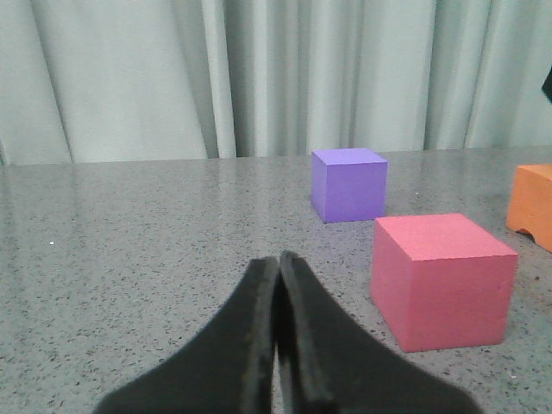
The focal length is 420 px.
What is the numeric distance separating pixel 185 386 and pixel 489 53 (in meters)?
0.724

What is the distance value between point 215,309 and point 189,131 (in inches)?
16.06

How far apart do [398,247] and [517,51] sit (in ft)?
1.939

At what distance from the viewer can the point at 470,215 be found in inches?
16.98

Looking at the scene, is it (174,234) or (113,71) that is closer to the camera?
(174,234)

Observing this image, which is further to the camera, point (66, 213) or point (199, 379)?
point (66, 213)

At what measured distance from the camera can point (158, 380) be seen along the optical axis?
0.203 ft

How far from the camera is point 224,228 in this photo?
0.403 metres

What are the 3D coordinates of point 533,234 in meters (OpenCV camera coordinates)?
(0.223, 0.040, 0.371)

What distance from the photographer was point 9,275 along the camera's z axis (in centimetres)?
32.6

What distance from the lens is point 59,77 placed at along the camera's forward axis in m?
0.596

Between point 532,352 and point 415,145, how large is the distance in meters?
0.485

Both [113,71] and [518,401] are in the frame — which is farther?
[113,71]

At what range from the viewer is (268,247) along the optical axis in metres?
0.365

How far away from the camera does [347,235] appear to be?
387mm

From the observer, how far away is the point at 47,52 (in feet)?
1.918

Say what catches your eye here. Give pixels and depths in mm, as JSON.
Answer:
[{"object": "pink-red cube", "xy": [442, 279], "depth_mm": 228}, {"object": "orange cube", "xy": [532, 204], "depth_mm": 368}, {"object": "purple cube", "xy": [349, 185], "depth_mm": 404}]

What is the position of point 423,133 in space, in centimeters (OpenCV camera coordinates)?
(23.8, -8.8, 68.8)
